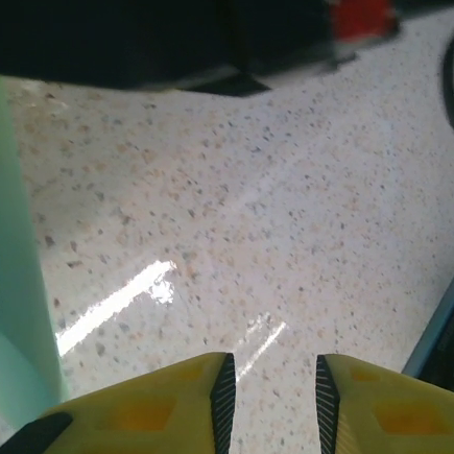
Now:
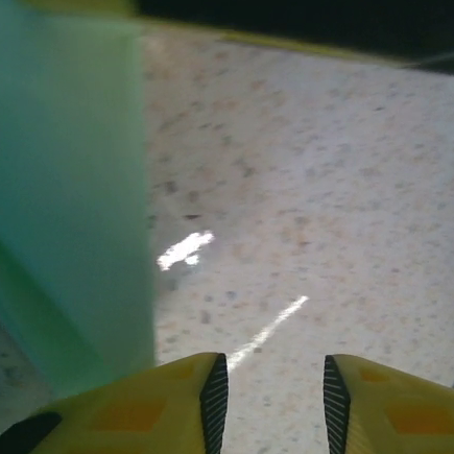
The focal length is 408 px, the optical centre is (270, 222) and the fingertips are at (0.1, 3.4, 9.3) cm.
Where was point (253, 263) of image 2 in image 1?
[144, 297]
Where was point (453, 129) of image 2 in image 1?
[340, 158]
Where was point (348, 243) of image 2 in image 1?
[242, 270]
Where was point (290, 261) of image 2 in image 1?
[182, 292]
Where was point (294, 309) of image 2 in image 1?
[192, 334]
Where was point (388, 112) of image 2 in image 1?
[266, 152]
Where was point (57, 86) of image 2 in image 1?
out of view
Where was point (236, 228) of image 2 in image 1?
[122, 268]
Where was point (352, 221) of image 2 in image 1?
[243, 250]
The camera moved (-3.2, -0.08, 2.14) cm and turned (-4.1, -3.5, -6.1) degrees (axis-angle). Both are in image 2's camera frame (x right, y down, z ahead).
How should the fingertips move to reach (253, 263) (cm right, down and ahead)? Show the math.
In image 1: (144, 297)
Lens distortion: small
Corrected for the turn = (144, 297) rotated by (4.1, 3.5, 6.1) degrees = (166, 254)
Parallax in x = 166 - 253 = -87 px
Pixels from centre = 166 - 270 = -104 px
Depth = (focal length × move right - pixels from centre × move ahead) / parallax = (408 × (-3.2) - (-104) × 2.14) / (-87) = (-1305.6 - (-222.56)) / (-87) = -1083.04 / (-87) = 12.4 cm
Right of the camera = (x - centre x) × depth / focal length = (253 - 270) × 12.4 / 408 = -0.5 cm
Down from the camera = (y - centre y) × depth / focal length = (263 - 222) × 12.4 / 408 = 1.2 cm
From the fingertips = (right, down, depth) - fingertips = (-0.5, 1.2, 12.4) - (0.1, 3.4, 9.3) = (-0.6, -2.2, 3.1) cm
If I closed now, would that point be between the fingertips? no
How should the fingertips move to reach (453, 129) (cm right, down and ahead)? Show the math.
In image 1: (340, 158)
Lens distortion: small
Corrected for the turn = (340, 158) rotated by (4.1, 3.5, 6.1) degrees = (375, 136)
Parallax in x = 375 - 453 = -78 px
Pixels from centre = 375 - 270 = 105 px
Depth = (focal length × move right - pixels from centre × move ahead) / parallax = (408 × (-3.2) - 105 × 2.14) / (-78) = (-1305.6 - 224.7) / (-78) = -1530.3 / (-78) = 19.6 cm
Right of the camera = (x - centre x) × depth / focal length = (453 - 270) × 19.6 / 408 = 8.8 cm
Down from the camera = (y - centre y) × depth / focal length = (129 - 222) × 19.6 / 408 = -4.5 cm
From the fingertips = (right, down, depth) - fingertips = (8.8, -4.5, 19.6) - (0.1, 3.4, 9.3) = (8.7, -7.9, 10.3) cm
If I closed now, would that point be between the fingertips? no
